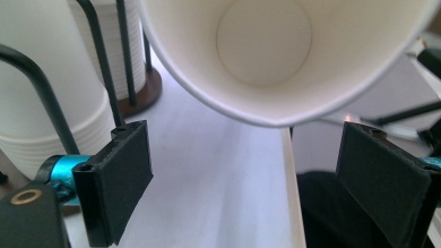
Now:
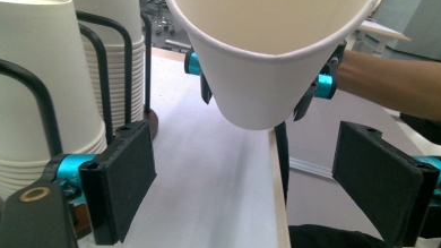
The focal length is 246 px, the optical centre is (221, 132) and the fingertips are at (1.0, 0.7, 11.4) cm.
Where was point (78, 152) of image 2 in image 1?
[83, 124]
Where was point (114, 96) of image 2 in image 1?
[113, 60]
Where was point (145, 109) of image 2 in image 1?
[146, 68]
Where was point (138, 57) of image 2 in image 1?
[133, 14]
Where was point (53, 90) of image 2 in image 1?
[47, 62]
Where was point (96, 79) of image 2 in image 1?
[91, 44]
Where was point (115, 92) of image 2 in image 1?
[113, 55]
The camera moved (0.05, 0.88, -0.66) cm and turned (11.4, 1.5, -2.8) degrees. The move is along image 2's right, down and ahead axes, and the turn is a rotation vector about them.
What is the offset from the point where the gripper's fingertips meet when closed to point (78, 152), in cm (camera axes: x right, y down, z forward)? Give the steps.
In image 1: (83, 124)
Lens distortion: small
Without the rotation = (83, 124) rotated by (-11.4, -1.5, 2.8) degrees = (72, 166)
Shift in y = 166 - 152 = 14 px
Pixels from centre = 166 - 132 = 34 px
Depth = (focal length * move down - pixels from centre * move ahead) / shift = (246 * 0.88 - 34 * (-0.66)) / 14 = (216.48 - (-22.44)) / 14 = 238.92 / 14 = 17.1 cm
Right of the camera = (x - centre x) * depth / focal length = (78 - 221) * 17.1 / 246 = -9.9 cm
Down from the camera = (y - centre y) * depth / focal length = (152 - 132) * 17.1 / 246 = 1.4 cm
From the fingertips = (right, down, depth) - fingertips = (-9.9, 1.4, 17.1) - (1.0, 0.7, 11.4) = (-10.9, 0.7, 5.7) cm
Between the fingers? no
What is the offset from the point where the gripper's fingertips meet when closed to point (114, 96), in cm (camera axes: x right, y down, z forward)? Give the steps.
In image 1: (113, 60)
Lens distortion: small
Without the rotation = (113, 60) rotated by (-11.4, -1.5, 2.8) degrees = (112, 105)
Shift in y = 105 - 96 = 9 px, too small to triangulate
Depth by eye ~ 23.5 cm
Right of the camera = (x - centre x) * depth / focal length = (114 - 221) * 23.5 / 246 = -10.2 cm
Down from the camera = (y - centre y) * depth / focal length = (96 - 132) * 23.5 / 246 = -3.4 cm
From the fingertips = (right, down, depth) - fingertips = (-10.2, -3.4, 23.5) - (1.0, 0.7, 11.4) = (-11.2, -4.1, 12.1) cm
Between the fingers? no
